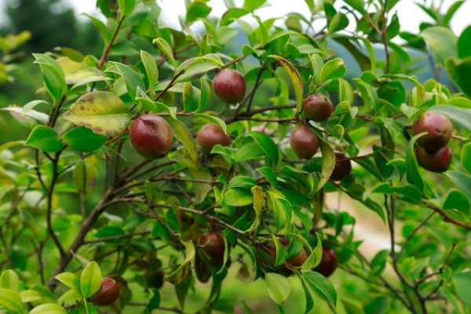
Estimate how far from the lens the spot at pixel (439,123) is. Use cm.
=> 49.4 centimeters
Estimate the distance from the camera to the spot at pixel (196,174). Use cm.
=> 63.3 centimeters
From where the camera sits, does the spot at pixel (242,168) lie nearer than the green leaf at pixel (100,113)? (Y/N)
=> N
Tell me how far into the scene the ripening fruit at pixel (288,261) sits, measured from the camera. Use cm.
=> 55.9 centimeters
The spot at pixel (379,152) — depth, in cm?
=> 56.4 centimeters
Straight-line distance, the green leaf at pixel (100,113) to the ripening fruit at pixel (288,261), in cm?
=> 20.0 centimeters
